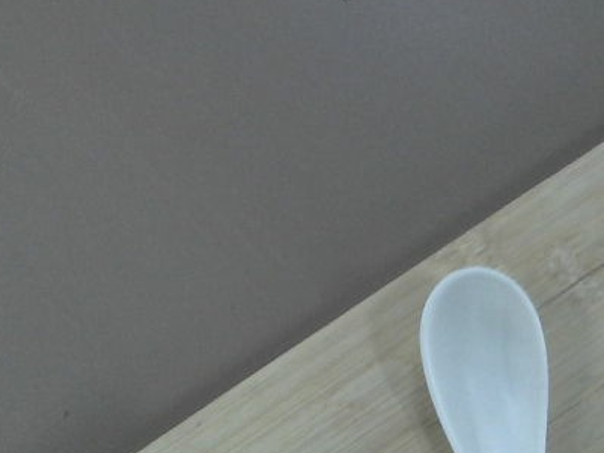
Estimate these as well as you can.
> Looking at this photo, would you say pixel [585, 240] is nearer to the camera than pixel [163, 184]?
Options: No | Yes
Yes
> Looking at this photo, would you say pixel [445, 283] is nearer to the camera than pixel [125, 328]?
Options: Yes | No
Yes
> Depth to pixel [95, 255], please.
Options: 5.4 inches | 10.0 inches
10.0 inches
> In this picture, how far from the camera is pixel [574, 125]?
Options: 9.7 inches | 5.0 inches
9.7 inches
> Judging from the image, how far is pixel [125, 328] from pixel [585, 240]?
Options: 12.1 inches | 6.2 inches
6.2 inches
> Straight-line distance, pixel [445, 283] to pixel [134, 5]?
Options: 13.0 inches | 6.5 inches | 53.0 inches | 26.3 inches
6.5 inches
